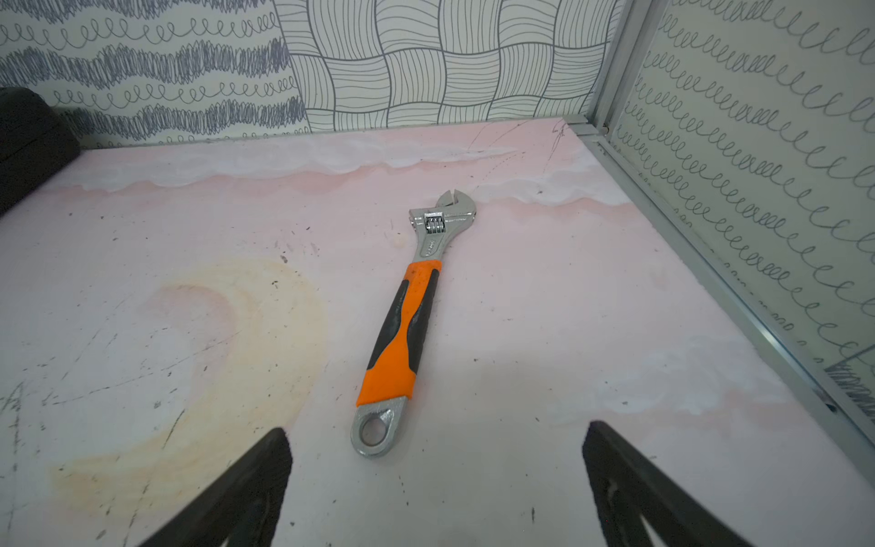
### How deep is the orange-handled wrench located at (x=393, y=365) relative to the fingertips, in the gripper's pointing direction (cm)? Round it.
7

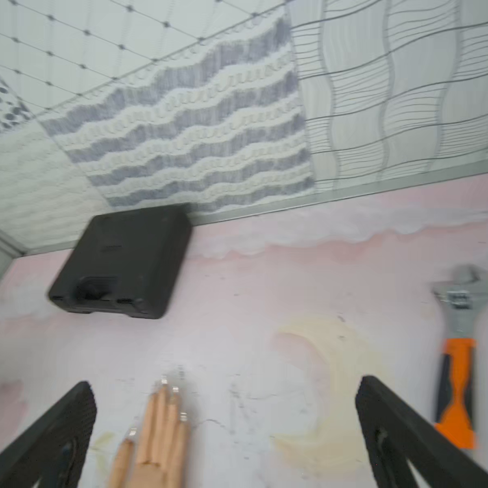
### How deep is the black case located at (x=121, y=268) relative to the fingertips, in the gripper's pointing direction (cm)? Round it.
32

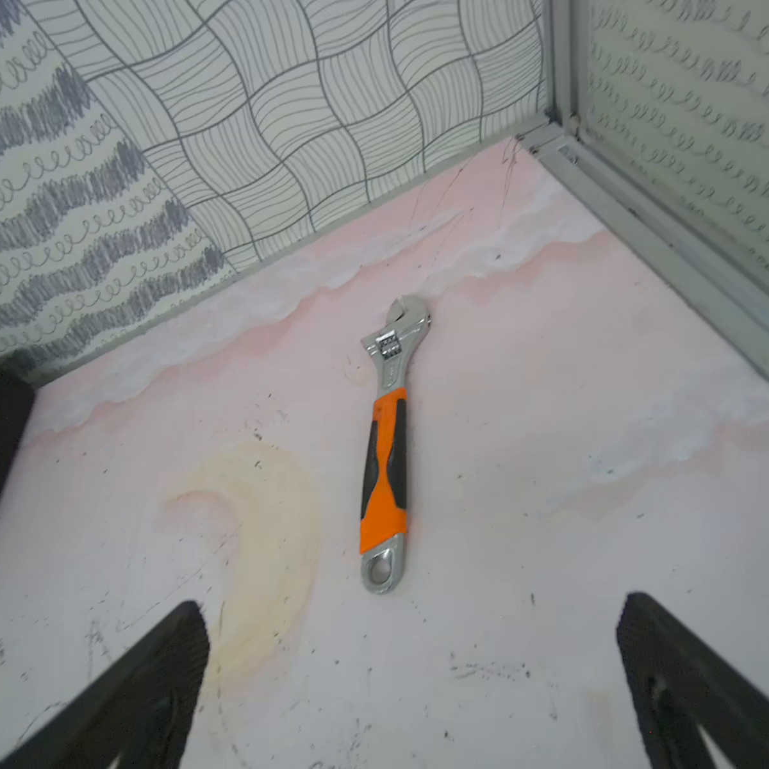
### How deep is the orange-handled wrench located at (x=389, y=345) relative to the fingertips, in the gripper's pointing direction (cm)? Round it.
24

